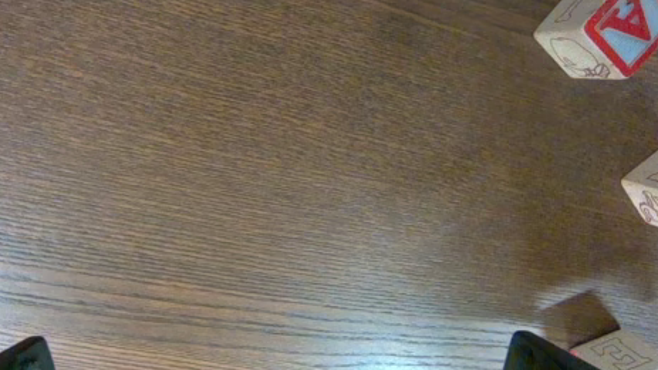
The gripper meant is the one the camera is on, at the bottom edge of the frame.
To get the tool pointing straight at the red-lettered cube near <614, 19>, which way do I go and by how much? Answer in millimeters.
Answer: Slide 125 millimeters right and 57 millimeters up.
Would the red-lettered cube near <614, 19> remain out ahead of the end effector after it moves 60 millimeters forward?
Answer: Yes.
